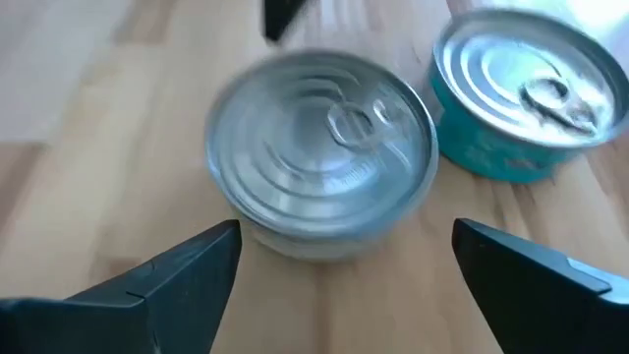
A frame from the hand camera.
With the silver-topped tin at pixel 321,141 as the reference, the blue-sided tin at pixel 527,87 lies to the right in the picture.
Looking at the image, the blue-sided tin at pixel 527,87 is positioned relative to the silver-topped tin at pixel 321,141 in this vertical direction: up.
